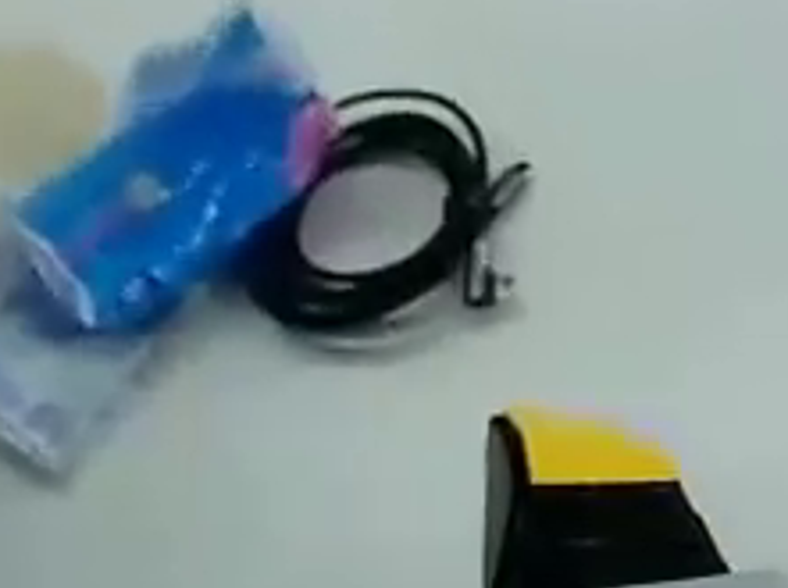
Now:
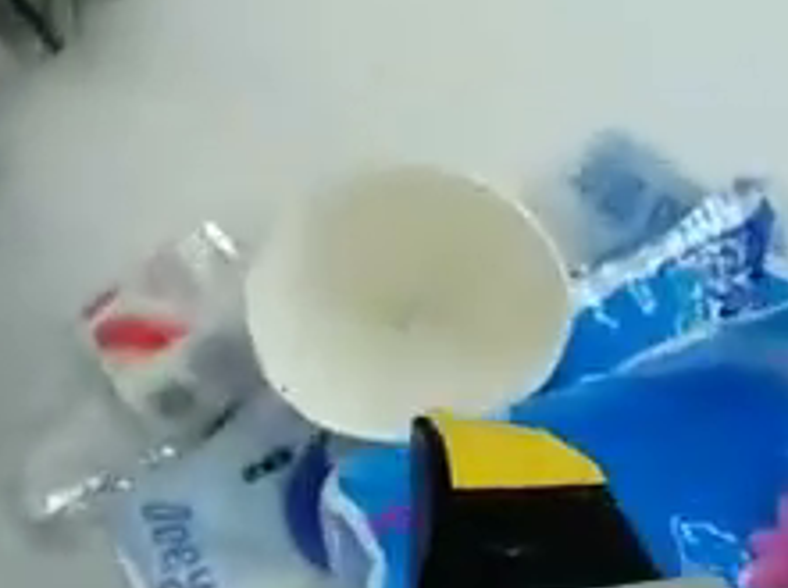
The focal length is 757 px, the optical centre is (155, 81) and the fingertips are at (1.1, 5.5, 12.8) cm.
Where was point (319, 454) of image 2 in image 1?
[31, 262]
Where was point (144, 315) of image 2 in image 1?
out of view
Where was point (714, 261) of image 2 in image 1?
[212, 45]
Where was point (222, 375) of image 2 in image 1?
out of view
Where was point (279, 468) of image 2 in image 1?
[20, 301]
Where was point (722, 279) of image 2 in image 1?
[212, 51]
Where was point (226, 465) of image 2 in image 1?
out of view
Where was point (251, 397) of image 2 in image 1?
out of view
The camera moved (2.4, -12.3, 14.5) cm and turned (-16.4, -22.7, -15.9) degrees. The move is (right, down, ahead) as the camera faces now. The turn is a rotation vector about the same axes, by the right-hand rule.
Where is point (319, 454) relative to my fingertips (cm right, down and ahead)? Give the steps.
Same point in image 1: (31, 262)
Lens distortion: too large to triangulate
Depth: about 21.4 cm
Right of the camera: about 5.1 cm
Down from the camera: about 11.8 cm
From the fingertips = (right, down, depth) - fingertips = (5.1, 11.8, 21.4) - (1.1, 5.5, 12.8) = (4.0, 6.3, 8.6) cm
If I closed now, would that point be between the fingertips? no
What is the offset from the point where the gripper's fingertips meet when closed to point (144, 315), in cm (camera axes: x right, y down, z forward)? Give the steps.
Same point in image 1: out of view, so can't triangulate
Depth: about 23.7 cm
Right of the camera: about -0.4 cm
Down from the camera: about 7.6 cm
From the fingertips = (right, down, depth) - fingertips = (-0.4, 7.6, 23.7) - (1.1, 5.5, 12.8) = (-1.5, 2.1, 10.9) cm
If I closed now, would that point be between the fingertips? no
